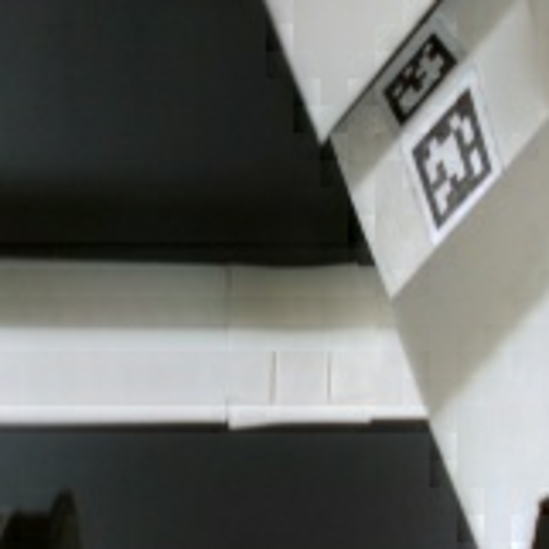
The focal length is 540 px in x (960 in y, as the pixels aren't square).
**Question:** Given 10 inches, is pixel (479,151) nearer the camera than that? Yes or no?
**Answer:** Yes

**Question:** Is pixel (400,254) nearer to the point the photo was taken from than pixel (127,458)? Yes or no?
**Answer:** Yes

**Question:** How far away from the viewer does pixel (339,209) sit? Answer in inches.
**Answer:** 8.1 inches

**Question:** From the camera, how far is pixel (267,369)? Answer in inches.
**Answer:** 7.3 inches

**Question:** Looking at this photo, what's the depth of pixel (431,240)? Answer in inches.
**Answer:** 6.9 inches

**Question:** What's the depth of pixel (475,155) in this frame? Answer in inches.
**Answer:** 6.7 inches

